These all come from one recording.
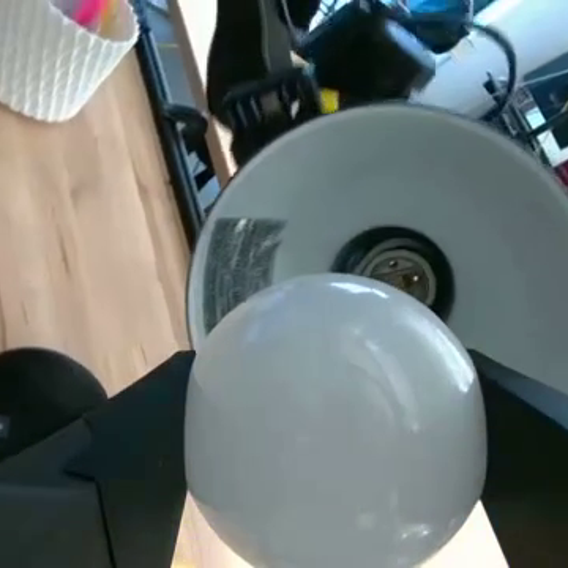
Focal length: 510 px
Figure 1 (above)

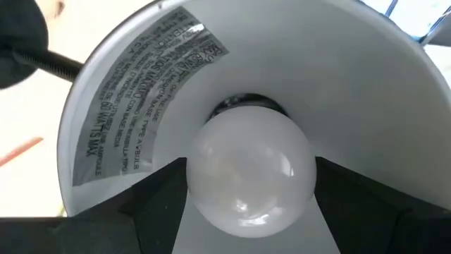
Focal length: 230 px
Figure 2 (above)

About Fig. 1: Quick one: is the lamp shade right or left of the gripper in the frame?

right

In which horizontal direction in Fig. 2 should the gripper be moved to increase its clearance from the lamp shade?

right

